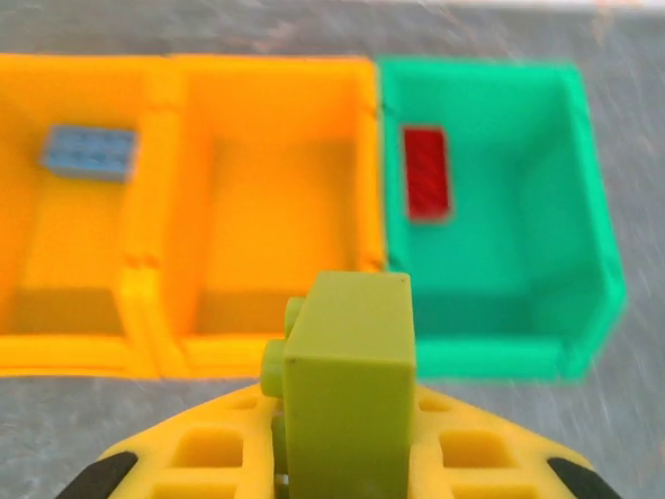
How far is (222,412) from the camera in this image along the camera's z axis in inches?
3.03

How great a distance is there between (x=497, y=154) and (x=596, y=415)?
18.5cm

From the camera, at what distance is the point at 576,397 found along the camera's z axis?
11.11 inches

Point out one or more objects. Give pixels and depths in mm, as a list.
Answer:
- lime green lego (350, 366): 60 mm

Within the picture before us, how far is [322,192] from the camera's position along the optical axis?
1.028ft

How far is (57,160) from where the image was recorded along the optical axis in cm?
29.3

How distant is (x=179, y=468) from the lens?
0.204 feet

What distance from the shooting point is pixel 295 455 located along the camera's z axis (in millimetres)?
67

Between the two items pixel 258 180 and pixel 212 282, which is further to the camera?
pixel 258 180

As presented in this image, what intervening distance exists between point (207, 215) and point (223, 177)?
3.5cm

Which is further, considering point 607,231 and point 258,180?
point 258,180

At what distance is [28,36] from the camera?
1.148ft

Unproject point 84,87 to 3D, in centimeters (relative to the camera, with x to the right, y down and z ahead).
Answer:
(-14.9, -9.8, 26.4)

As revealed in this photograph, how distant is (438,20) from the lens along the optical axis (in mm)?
363

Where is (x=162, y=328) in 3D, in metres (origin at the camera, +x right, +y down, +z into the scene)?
(-0.087, 0.040, 0.227)

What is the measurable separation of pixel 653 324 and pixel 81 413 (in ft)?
1.235

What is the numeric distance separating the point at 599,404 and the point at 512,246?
0.375 ft

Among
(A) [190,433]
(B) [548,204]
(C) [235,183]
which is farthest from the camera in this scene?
(C) [235,183]
